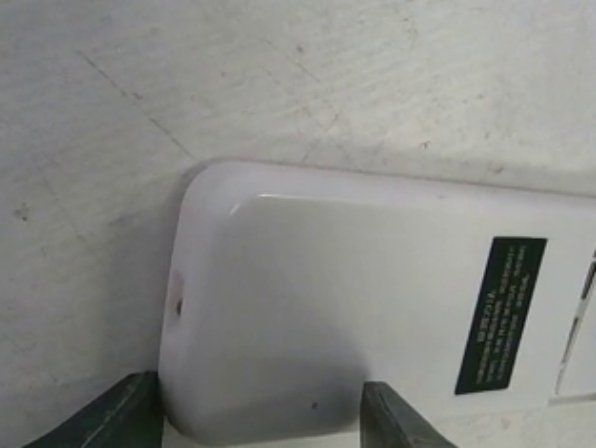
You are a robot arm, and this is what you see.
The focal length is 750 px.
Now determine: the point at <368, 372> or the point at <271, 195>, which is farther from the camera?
point at <368, 372>
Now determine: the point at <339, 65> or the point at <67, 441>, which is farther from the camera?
point at <339, 65>
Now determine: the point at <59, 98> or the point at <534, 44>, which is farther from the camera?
point at <534, 44>
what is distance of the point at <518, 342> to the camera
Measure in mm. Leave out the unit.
170
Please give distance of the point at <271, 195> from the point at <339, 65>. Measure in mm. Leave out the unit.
36
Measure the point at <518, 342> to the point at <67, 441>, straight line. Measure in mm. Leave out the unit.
107
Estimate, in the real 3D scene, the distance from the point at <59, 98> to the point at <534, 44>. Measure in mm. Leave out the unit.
105
